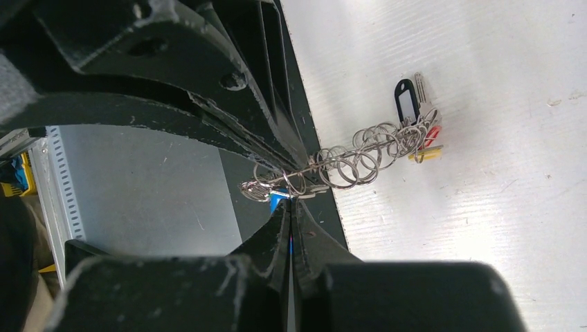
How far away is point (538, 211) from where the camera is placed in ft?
0.75

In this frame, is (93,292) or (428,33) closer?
(93,292)

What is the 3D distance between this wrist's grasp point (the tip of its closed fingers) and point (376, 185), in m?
0.15

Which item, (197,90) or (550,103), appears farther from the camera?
(550,103)

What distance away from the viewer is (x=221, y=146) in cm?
11.9

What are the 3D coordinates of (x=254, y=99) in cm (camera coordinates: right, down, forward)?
(-1.3, -2.3, 10.0)

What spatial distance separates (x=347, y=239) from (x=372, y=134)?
0.350ft

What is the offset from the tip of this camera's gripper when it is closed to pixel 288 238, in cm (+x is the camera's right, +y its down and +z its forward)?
(-0.1, 0.5, -5.2)

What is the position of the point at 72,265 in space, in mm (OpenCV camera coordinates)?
(-384, 168, 512)

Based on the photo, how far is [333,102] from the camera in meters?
0.29

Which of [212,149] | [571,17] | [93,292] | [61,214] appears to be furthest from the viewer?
[61,214]

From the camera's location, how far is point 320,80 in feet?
0.98

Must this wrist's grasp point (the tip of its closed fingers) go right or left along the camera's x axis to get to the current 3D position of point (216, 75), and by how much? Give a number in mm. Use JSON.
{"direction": "left", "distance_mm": 20}

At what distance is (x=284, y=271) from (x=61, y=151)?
2.007 ft

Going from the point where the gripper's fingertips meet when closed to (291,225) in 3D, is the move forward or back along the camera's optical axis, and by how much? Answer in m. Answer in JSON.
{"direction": "back", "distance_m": 0.042}

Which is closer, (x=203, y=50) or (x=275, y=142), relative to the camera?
(x=203, y=50)

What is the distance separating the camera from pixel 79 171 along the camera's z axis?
50.0 centimetres

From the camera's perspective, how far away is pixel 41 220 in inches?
29.34

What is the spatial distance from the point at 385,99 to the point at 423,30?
0.07m

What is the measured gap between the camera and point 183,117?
0.321 ft

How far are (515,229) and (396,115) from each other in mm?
133

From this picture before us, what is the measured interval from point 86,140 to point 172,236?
0.23m

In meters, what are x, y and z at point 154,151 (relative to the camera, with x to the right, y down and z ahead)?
(-0.194, -0.024, 0.413)

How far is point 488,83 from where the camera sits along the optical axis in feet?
0.77

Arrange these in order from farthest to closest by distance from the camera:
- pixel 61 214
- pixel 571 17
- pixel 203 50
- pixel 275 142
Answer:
pixel 61 214 → pixel 571 17 → pixel 275 142 → pixel 203 50

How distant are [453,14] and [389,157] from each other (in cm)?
12.8

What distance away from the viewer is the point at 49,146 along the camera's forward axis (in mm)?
534
